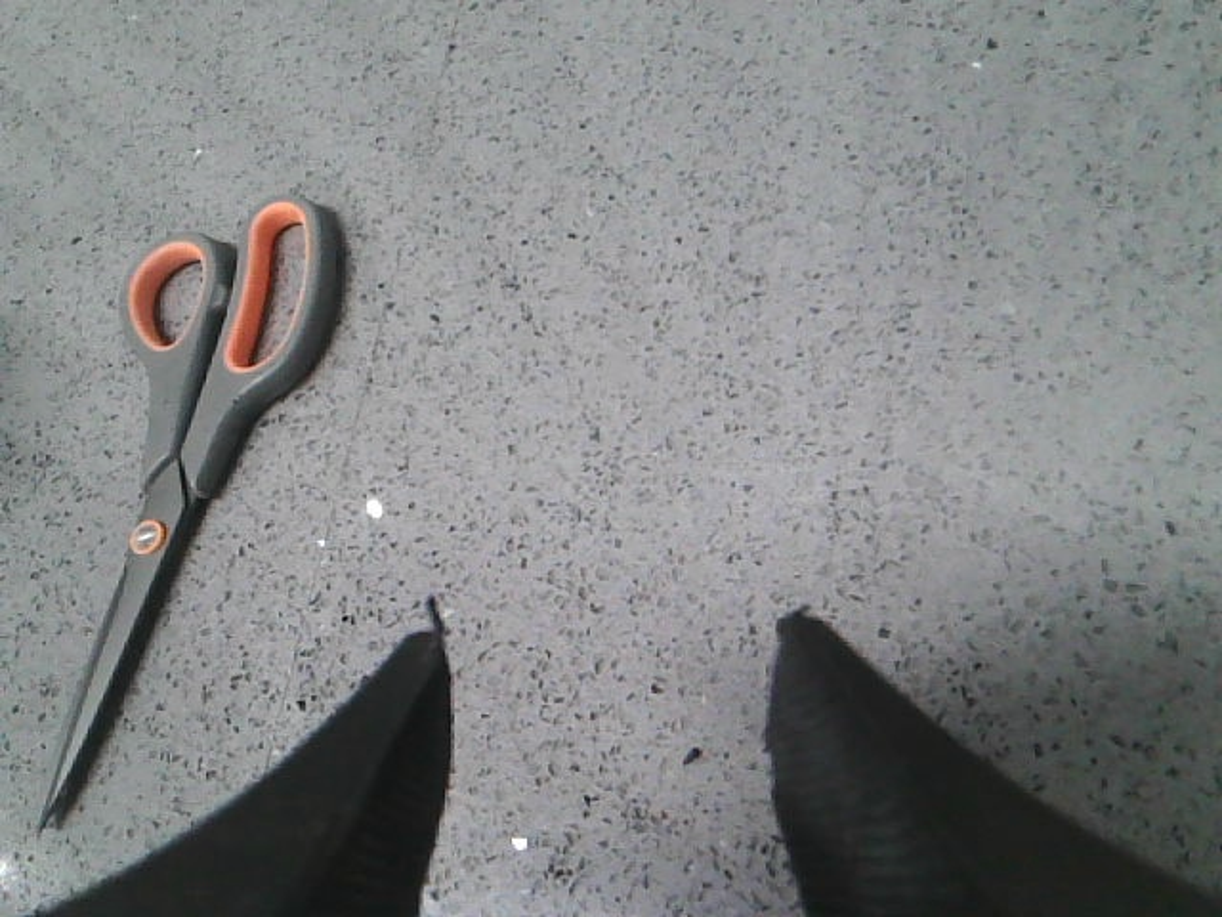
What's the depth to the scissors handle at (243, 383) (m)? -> 0.289 m
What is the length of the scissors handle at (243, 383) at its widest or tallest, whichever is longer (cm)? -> 8.6 cm
